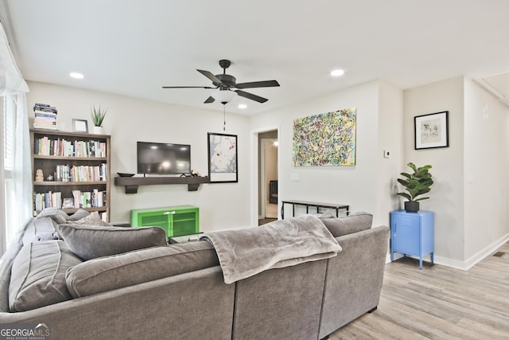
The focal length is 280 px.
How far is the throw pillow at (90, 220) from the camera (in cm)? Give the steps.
Opposite edges: (69, 221), (111, 225)
Actual span ≈ 34.3 cm
Span in pixels = √((111 - 69)² + (225 - 221)²) = 42 px
Depth = focal length · actual span / span in pixels = 280 · 34.3 / 42 = 228.7 cm
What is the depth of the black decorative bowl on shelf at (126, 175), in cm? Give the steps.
Opposite edges: (116, 173), (134, 174)
Actual span ≈ 28.7 cm
Span in pixels = √((134 - 116)² + (174 - 173)²) = 18 px
Depth = focal length · actual span / span in pixels = 280 · 28.7 / 18 = 446.4 cm
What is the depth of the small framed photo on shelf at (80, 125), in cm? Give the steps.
Opposite edges: (72, 125), (88, 125)
Actual span ≈ 22.8 cm
Span in pixels = 88 - 72 = 16 px
Depth = focal length · actual span / span in pixels = 280 · 22.8 / 16 = 399.0 cm
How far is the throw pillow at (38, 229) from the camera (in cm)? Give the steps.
Opposite edges: (22, 238), (57, 232)
Actual span ≈ 25.7 cm
Span in pixels = √((57 - 22)² + (238 - 232)²) = 36 px
Depth = focal length · actual span / span in pixels = 280 · 25.7 / 36 = 199.9 cm
